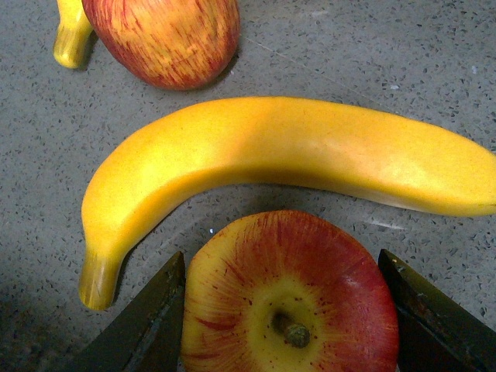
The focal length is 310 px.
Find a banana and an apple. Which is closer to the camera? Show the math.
Banana: pixel (74, 29), depth ≈ 19.1 cm
Apple: pixel (287, 294), depth ≈ 8.0 cm
Depths: 8.0 < 19.1
Closer: apple
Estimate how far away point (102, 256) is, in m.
0.140
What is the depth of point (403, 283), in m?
0.079
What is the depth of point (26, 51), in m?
0.220
